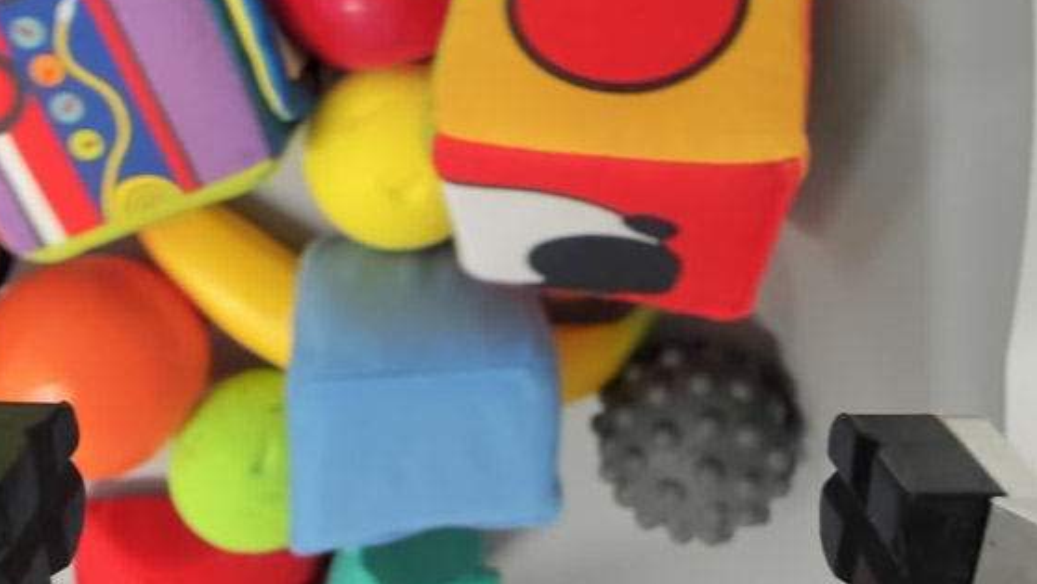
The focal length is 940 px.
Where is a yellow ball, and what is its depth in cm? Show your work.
Pixel: (367, 155)
Opposite edges: (360, 74), (384, 247)
Size in the image = sqrt((384 - 360)^2 + (247 - 74)^2) = 175 px
True size: about 5.3 cm
Distance = focal length * true size / size in the image = 940 * 5.3 / 175 = 28.5 cm
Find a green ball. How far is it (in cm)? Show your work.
Pixel: (231, 460)
Opposite edges: (228, 378), (228, 549)
Size in the image = 549 - 378 = 171 px
True size: about 5.5 cm
Distance = focal length * true size / size in the image = 940 * 5.5 / 171 = 30.2 cm
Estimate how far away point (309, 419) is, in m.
0.26
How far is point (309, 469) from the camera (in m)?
0.26
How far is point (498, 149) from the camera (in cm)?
19.6
